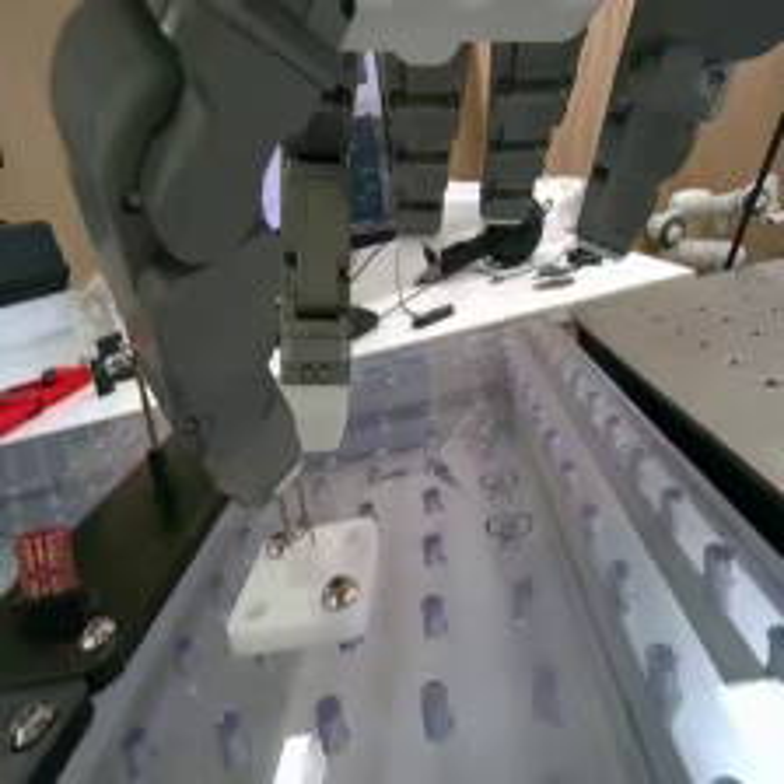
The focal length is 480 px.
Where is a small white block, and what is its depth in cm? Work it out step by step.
Location: (278, 607)
Endpoints: (239, 600), (374, 575)
Size in the image = √((374 - 239)² + (600 - 575)²) = 137 px
Real size ≈ 4.0 cm
Depth = focal length × real size / size in the image = 480 × 4.0 / 137 = 14.0 cm
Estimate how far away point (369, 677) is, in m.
0.12
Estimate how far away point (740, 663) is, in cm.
9.9
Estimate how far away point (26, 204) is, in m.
2.66
